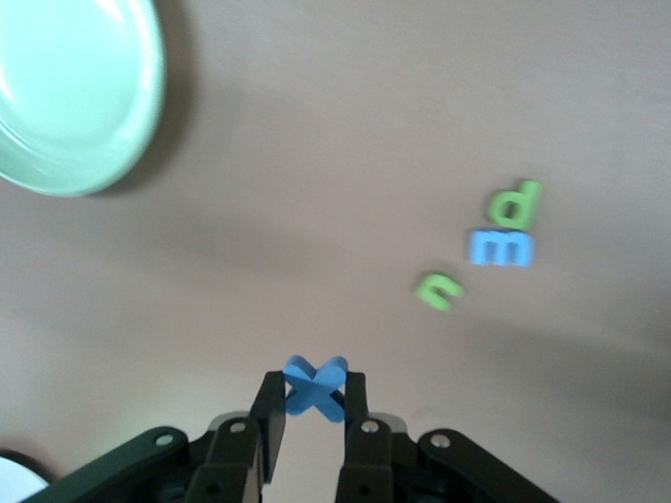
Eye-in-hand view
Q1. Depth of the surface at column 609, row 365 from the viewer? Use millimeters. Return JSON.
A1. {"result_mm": 290}

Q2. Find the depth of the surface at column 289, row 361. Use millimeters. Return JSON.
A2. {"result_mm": 155}

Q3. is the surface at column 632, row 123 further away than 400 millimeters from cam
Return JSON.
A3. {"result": false}

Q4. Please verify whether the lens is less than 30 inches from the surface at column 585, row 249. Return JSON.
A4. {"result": true}

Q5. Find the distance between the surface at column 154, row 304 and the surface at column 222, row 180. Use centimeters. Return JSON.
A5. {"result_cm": 13.2}

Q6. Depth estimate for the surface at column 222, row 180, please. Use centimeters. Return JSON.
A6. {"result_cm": 30.1}

